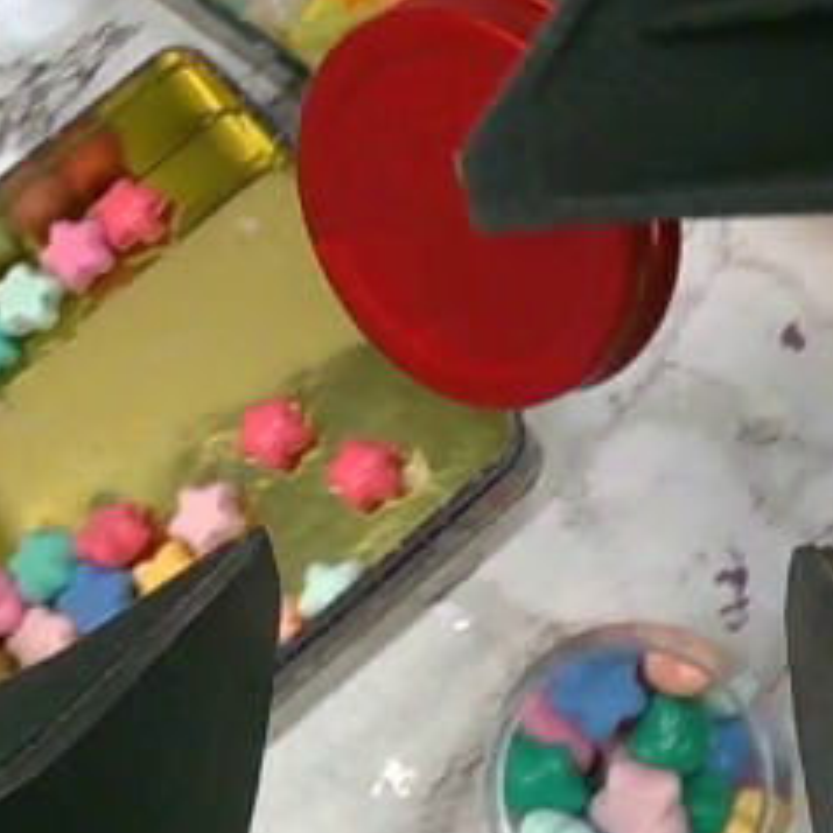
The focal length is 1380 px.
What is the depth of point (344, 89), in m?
0.203
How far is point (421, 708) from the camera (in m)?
0.424
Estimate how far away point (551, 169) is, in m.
0.180
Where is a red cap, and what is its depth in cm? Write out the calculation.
Pixel: (491, 316)
Edge pixels: (369, 23), (579, 387)
Span in pixels = sqrt((579 - 369)**2 + (387 - 23)**2) = 420 px
Actual span ~ 6.1 cm
Depth = focal length * actual span / span in pixels = 1380 * 6.1 / 420 = 20.0 cm
